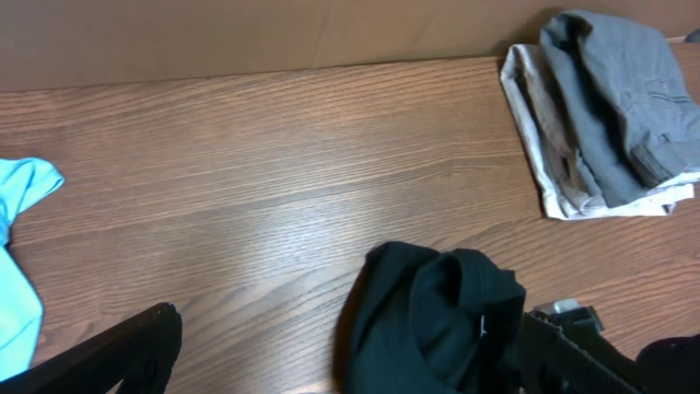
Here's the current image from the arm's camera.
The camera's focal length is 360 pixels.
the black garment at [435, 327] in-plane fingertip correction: right: 10 cm; down: 24 cm
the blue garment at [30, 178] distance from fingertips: 42 cm
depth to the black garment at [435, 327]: 41 cm
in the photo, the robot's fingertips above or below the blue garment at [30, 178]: below
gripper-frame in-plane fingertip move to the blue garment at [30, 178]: left: 32 cm; down: 7 cm
